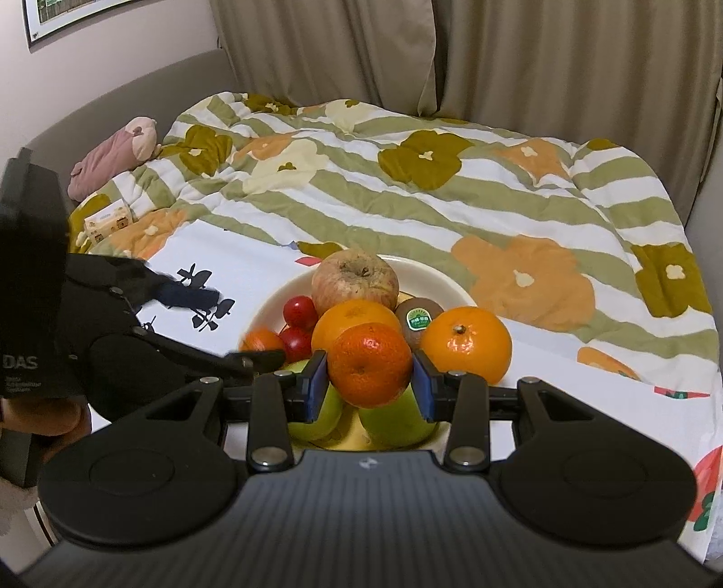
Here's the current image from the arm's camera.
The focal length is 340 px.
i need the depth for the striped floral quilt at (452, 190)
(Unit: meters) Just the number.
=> 0.754
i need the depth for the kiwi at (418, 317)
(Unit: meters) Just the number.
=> 0.254
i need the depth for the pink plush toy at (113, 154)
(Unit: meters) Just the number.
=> 0.870
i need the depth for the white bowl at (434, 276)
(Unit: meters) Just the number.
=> 0.299
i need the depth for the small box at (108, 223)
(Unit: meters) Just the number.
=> 0.767
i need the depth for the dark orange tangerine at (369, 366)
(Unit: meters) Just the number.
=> 0.125
